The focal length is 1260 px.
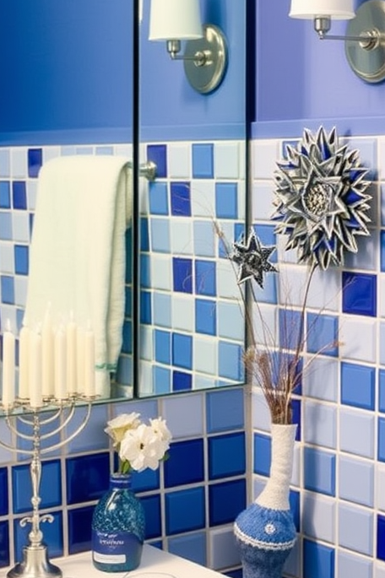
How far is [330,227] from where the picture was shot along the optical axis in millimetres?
1884

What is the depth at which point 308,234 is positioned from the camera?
6.32 feet

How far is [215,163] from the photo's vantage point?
206cm

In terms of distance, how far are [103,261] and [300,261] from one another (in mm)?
312

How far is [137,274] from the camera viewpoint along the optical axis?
2.00 meters

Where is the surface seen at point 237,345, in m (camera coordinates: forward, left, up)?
(2.10, -0.08, -0.09)

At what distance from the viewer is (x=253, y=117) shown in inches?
82.7

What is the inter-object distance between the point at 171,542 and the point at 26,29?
33.2 inches

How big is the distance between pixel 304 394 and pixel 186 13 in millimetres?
643

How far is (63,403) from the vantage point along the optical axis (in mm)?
1862

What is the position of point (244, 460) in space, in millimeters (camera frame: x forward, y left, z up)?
(2137, -88, -289)

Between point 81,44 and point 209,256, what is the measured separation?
0.40 meters

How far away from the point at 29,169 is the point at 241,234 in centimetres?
41

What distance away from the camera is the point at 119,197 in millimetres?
1973

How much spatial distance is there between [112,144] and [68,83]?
12cm

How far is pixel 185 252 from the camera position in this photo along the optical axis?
204 centimetres

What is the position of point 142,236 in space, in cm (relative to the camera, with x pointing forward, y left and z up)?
(201, 8, 8)

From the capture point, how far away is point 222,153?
2066 mm
